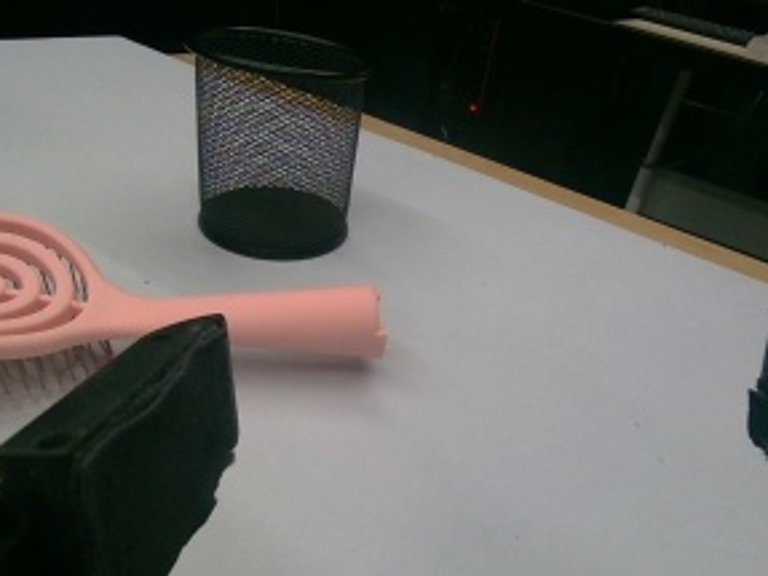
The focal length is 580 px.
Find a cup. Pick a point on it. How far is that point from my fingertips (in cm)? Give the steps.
Where the fingertips would meet: at (491, 334), depth ≈ 11.2 cm
Cup: at (276, 140), depth ≈ 27.4 cm
Forward = object depth - fingertip depth = 27.4 - 11.2 = 16.2 cm
Right of the fingertips ≈ -8.8 cm
Down from the fingertips ≈ -8.2 cm
Total distance = sqrt(forward^2 + right^2 + down^2) = sqrt(16.2^2 + (-8.8)^2 + (-8.2)^2) = 20.2 cm
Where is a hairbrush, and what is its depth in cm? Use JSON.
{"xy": [81, 293], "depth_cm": 21.2}
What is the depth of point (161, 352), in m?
0.075
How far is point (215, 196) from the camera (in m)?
0.295
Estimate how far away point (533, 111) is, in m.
1.796
